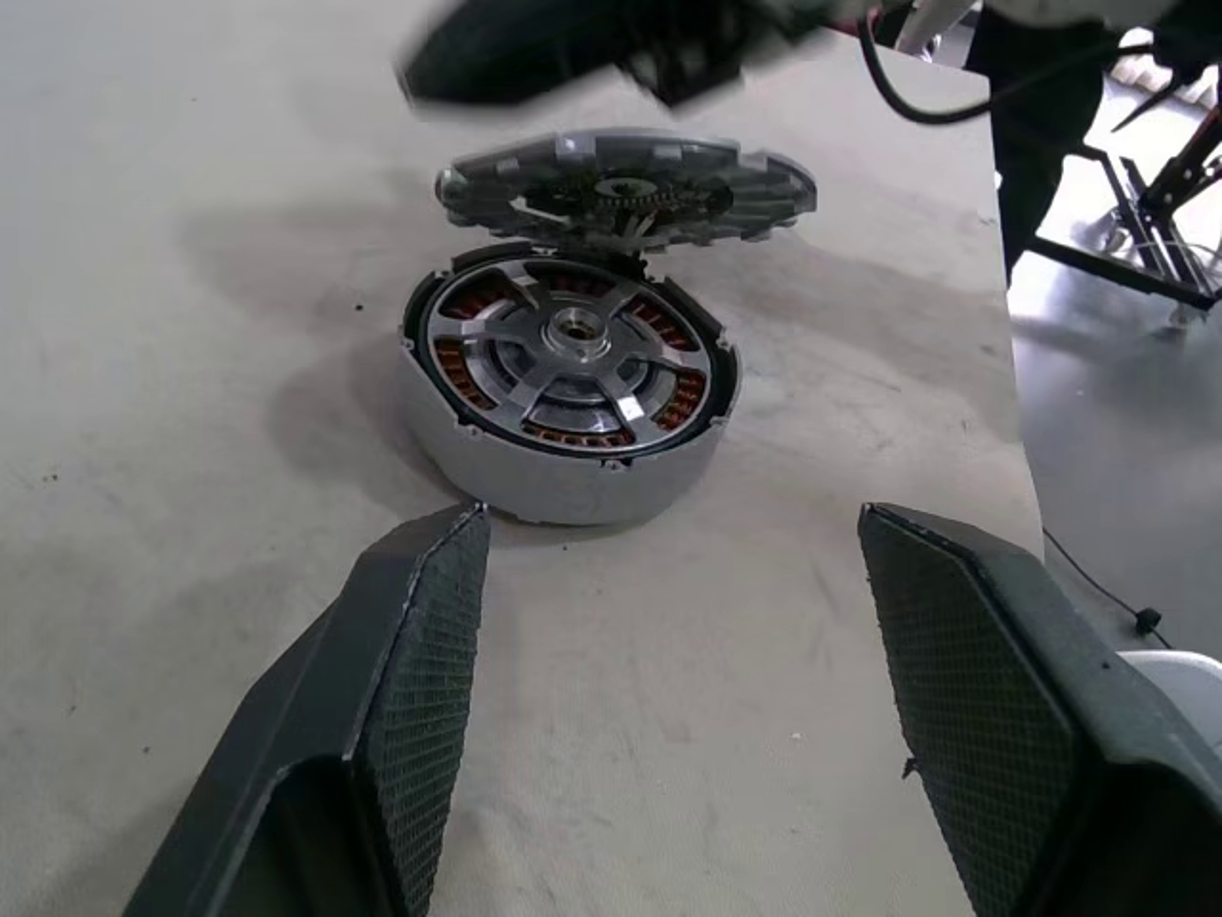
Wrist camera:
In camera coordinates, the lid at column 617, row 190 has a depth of 18 cm.
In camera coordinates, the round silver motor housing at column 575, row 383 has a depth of 18 cm.
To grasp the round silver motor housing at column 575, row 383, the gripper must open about 8 cm.
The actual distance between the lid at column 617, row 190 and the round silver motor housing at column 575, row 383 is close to 5 cm.
